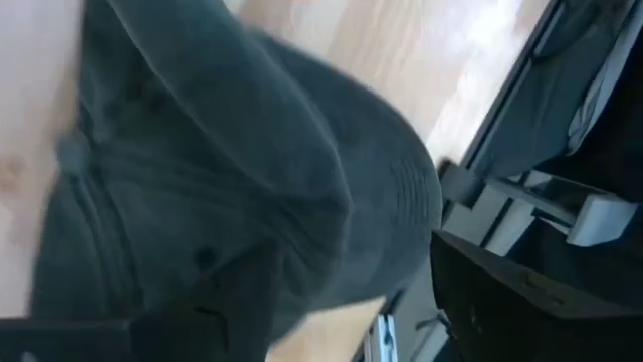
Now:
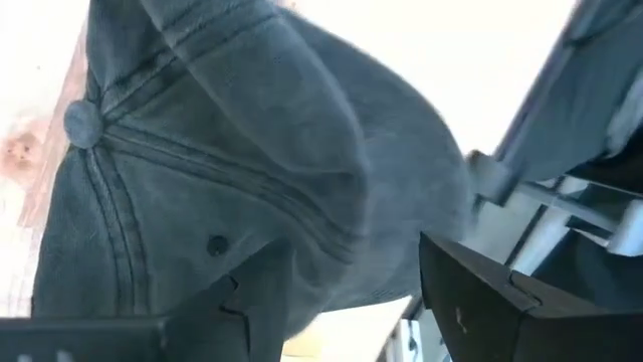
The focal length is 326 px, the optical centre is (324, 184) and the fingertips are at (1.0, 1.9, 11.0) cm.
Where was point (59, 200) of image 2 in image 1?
[51, 223]
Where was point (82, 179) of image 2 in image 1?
[73, 201]
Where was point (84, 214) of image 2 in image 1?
[75, 234]
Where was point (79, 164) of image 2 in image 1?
[71, 191]
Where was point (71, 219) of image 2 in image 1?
[64, 240]
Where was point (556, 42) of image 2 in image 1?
[517, 58]
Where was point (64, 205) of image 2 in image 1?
[56, 228]
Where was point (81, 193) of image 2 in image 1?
[72, 214]
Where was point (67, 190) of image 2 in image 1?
[58, 212]
